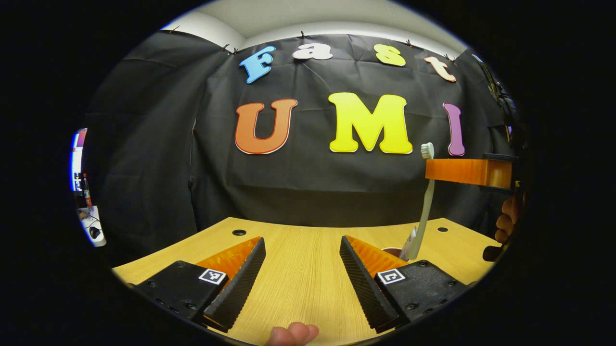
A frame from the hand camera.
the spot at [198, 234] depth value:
37.3 cm.
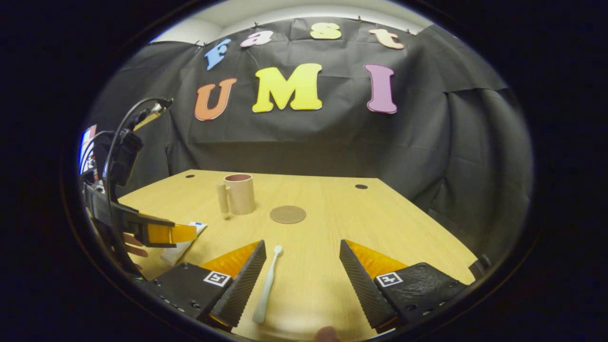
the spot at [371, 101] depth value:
56.4 cm.
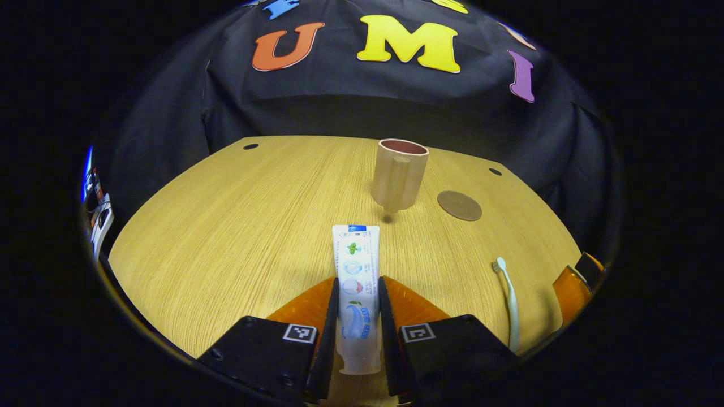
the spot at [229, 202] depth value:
23.8 cm.
